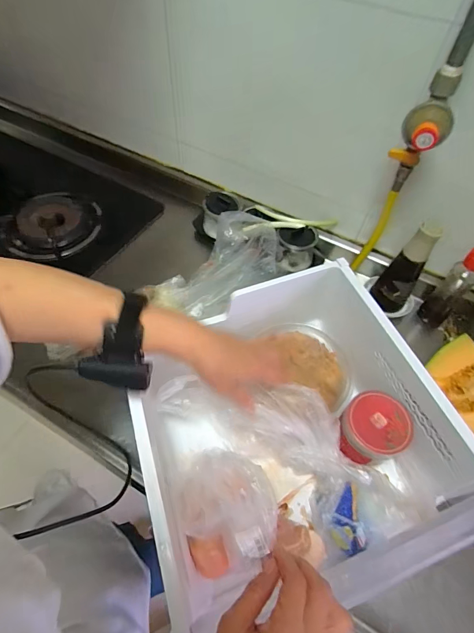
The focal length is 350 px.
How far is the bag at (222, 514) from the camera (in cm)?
42.4
